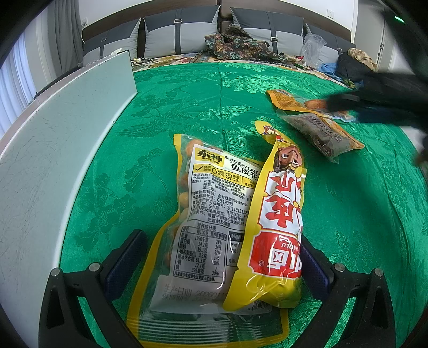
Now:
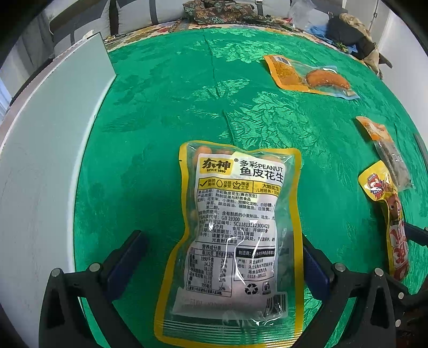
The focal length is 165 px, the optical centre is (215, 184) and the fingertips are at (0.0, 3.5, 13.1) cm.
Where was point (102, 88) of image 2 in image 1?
[124, 101]
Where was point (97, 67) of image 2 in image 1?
[122, 81]
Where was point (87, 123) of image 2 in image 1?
[105, 126]
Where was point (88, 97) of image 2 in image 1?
[110, 105]
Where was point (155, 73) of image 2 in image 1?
[170, 95]
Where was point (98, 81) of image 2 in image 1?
[121, 93]
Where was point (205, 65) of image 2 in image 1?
[214, 92]
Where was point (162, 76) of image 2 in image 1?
[176, 98]
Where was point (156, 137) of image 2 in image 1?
[164, 143]
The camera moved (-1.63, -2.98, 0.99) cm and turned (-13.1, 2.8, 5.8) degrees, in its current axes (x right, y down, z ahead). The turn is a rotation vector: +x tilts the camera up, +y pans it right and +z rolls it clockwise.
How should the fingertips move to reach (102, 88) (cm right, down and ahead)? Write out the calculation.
In image 1: (124, 101)
Lens distortion: too large to triangulate
Depth ≈ 16.8 cm
Right of the camera ≈ -16.6 cm
Down from the camera ≈ -14.0 cm
From the fingertips = (right, down, depth) - fingertips = (-16.6, -14.0, 16.8) - (0.0, 3.5, 13.1) = (-16.6, -17.5, 3.7) cm
Between the fingers? no
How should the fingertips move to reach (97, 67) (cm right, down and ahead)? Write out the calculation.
In image 1: (122, 81)
Lens distortion: too large to triangulate
Depth ≈ 14.2 cm
Right of the camera ≈ -16.7 cm
Down from the camera ≈ -16.4 cm
From the fingertips = (right, down, depth) - fingertips = (-16.7, -16.4, 14.2) - (0.0, 3.5, 13.1) = (-16.7, -19.9, 1.1) cm
Between the fingers? no
